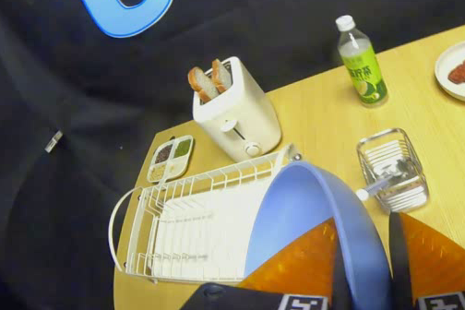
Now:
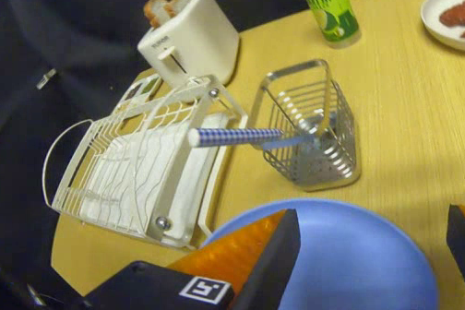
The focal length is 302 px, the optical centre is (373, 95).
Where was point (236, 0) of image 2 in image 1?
[256, 61]
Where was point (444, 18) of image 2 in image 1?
[452, 78]
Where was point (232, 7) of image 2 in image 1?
[254, 69]
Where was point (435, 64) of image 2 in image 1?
[454, 115]
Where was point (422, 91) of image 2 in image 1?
[454, 138]
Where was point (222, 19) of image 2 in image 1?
[254, 83]
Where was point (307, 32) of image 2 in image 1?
[338, 93]
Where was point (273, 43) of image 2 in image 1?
[306, 103]
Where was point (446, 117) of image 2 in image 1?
out of view
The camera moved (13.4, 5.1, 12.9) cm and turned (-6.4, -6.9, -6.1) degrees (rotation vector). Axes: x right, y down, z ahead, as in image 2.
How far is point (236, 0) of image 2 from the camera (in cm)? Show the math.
In image 1: (256, 61)
Lens distortion: too large to triangulate
Depth ≈ 66.6 cm
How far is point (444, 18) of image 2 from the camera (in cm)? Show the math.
In image 1: (452, 78)
Lens distortion: too large to triangulate
Depth ≈ 44.6 cm
